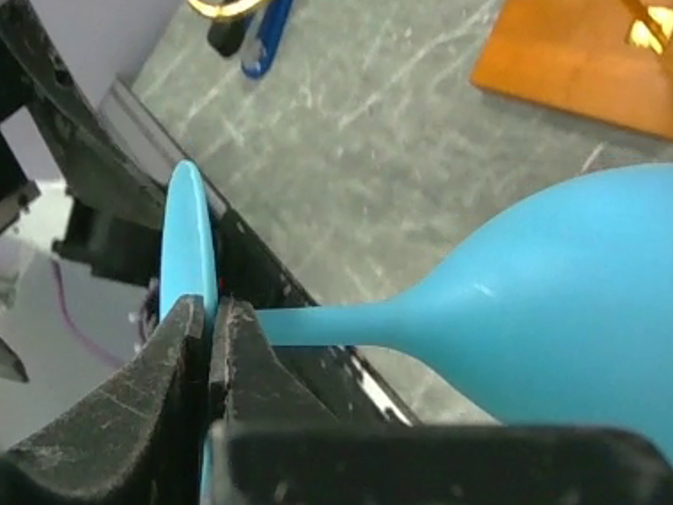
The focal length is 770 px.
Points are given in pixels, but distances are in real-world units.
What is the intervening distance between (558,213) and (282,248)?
0.472 meters

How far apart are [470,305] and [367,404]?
39.4 centimetres

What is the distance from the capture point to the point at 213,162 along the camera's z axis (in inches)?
28.55

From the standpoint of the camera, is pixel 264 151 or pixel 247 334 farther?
pixel 264 151

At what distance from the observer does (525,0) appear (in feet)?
1.724

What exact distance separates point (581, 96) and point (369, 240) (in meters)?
0.184

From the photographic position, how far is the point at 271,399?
90 mm

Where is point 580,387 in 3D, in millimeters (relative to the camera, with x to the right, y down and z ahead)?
(51, 29, 173)

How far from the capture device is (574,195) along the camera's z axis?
18.7 cm

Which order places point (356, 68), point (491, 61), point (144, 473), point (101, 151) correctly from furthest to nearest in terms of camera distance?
point (356, 68)
point (491, 61)
point (101, 151)
point (144, 473)

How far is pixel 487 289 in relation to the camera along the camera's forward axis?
0.580 ft

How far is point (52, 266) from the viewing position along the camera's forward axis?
85.0 centimetres

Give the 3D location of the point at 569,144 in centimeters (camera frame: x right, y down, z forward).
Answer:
(14.7, -7.0, 50.8)

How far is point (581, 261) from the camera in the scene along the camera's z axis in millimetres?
174

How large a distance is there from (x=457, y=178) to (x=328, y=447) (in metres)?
0.529

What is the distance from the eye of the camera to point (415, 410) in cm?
53.6

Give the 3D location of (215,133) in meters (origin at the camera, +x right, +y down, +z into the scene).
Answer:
(-0.119, -0.115, 0.732)

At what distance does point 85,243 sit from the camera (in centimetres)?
57.3

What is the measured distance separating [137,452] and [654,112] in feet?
1.466

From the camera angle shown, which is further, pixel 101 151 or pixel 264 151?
pixel 264 151

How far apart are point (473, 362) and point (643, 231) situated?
0.047 meters

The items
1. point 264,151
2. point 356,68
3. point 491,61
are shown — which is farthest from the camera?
point 264,151

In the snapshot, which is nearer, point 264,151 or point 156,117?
point 264,151
